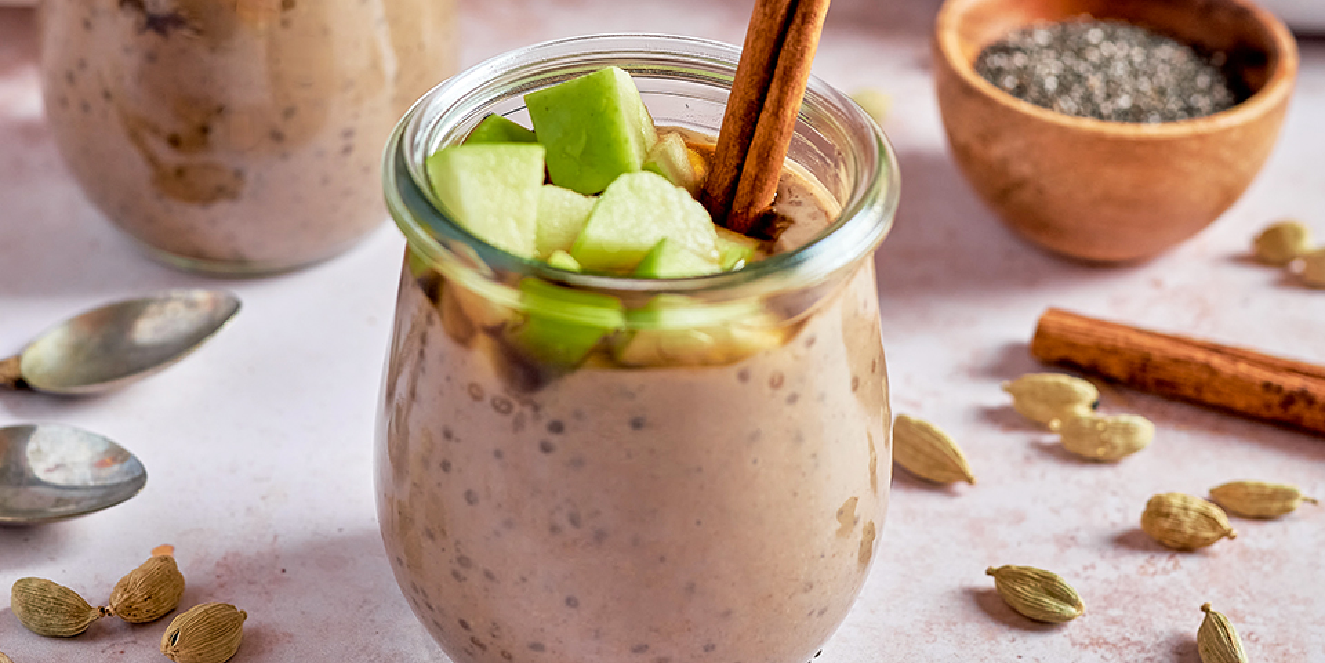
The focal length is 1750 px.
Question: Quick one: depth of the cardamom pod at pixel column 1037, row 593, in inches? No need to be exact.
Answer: I'd estimate 11 in.

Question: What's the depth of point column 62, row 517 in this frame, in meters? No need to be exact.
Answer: Close to 0.28 m.

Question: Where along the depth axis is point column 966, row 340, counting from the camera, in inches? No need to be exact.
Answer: Looks like 13 in.

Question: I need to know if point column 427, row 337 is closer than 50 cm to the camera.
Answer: Yep.

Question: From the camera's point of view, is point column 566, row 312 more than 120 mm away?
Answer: Yep.

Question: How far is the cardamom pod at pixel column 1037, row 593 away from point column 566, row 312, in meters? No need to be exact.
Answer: Roughly 0.11 m.

